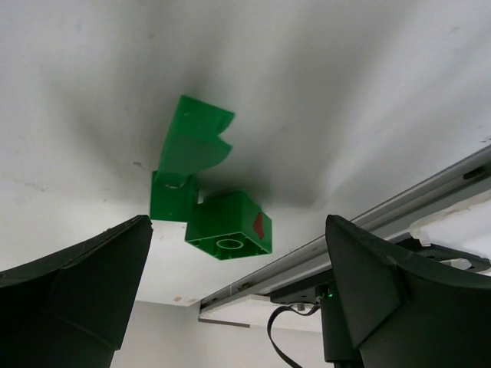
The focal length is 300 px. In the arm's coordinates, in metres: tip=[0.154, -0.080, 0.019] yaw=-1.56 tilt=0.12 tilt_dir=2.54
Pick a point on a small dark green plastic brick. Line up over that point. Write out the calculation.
Small dark green plastic brick: at (224, 226)
Where the gripper would land: (235, 220)
Gap right in the picture ≈ -0.004 m
Gap up in the picture ≈ 0.014 m
Picture right, in the arm's axes = (cos(yaw), sin(yaw)) = (cos(-1.56), sin(-1.56)) = (0.011, -1.000)
Picture up, in the arm's axes = (-sin(yaw), cos(yaw)) = (1.000, 0.011)
Move = gap right × picture right + gap up × picture up = -0.004 × (0.011, -1.000) + 0.014 × (1.000, 0.011) = (0.014, 0.004) m
Target = tip + move = (0.154, -0.080) + (0.014, 0.004) = (0.168, -0.076) m
Distance to move = √(0.014² + 0.004²) = 0.015 m
Lined up already (within 0.02 m)? 0.015 < 0.02, so yes
